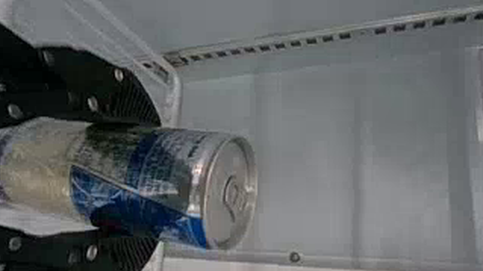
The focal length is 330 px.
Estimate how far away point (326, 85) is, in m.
0.310
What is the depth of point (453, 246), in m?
0.257
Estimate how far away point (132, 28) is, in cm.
27.9
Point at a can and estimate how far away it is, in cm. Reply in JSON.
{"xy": [155, 182], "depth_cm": 13.5}
